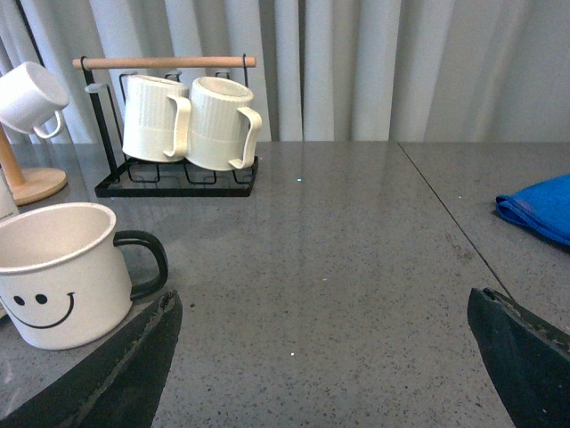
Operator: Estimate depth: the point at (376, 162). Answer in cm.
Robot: 61.8
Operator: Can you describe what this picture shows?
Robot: White mugs sit on a speckled grey tabletop, some on a black wire rack and one hanging from a wooden stand, with a blue cloth at the right and dark gripper fingers in front.
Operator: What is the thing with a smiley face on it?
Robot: It is a white mug with a dark handle.
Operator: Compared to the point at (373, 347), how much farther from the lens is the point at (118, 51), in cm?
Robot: 34.6
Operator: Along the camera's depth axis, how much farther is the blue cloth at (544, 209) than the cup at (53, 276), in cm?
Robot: 18.8
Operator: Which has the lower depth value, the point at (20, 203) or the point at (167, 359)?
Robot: point at (167, 359)
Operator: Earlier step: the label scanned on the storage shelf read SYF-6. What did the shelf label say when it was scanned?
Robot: SYF-6
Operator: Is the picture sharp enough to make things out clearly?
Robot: Yes, the picture is clear and evenly lit.
